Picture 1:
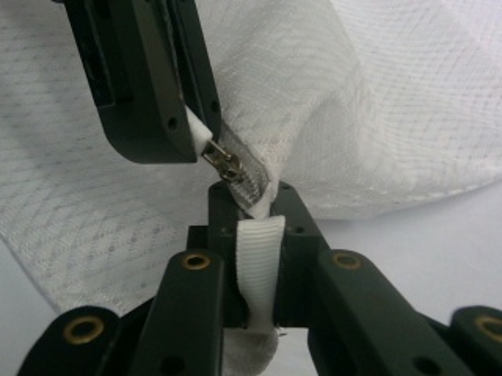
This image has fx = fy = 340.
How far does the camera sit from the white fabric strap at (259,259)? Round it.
3 in.

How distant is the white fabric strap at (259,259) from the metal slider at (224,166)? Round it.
1 in.

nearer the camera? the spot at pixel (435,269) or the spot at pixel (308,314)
The spot at pixel (308,314).

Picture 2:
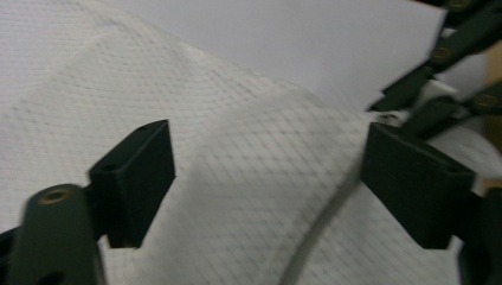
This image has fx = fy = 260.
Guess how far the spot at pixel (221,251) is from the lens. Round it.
4 in.

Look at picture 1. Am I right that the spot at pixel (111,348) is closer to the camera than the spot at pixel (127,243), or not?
Yes.

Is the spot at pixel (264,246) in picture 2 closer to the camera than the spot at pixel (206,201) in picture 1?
Yes.

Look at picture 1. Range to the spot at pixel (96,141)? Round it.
6 in.

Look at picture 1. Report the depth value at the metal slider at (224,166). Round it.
3 in.

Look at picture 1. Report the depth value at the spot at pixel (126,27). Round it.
3 in.

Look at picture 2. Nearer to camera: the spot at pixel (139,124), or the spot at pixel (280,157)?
The spot at pixel (280,157).

